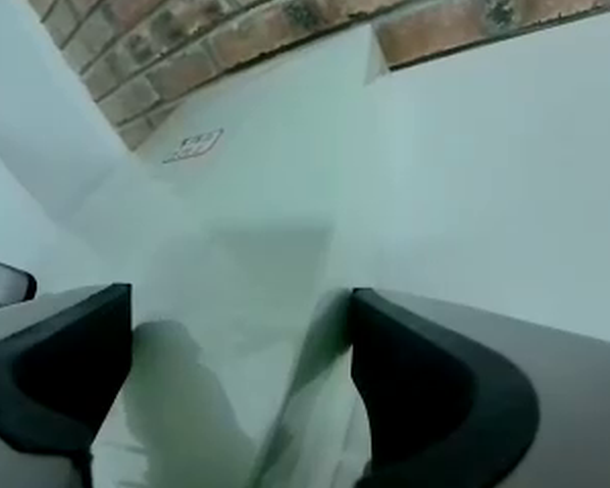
Operator: What's nearer the camera in this picture, the spot at pixel (429, 321) or the spot at pixel (235, 5)?
Robot: spot at pixel (429, 321)
Operator: How far into the scene is the spot at pixel (504, 248), counting from the camera in millimeters?
Robot: 162
Operator: How far does the camera sit from the spot at pixel (525, 123) in millimeters?
Robot: 183
Operator: what is distance of the spot at pixel (149, 386) to the camera
Give it in millimeters.
Robot: 111
Operator: How far is it from the spot at pixel (149, 386) over to the spot at pixel (429, 321) in millimeters?
Robot: 98
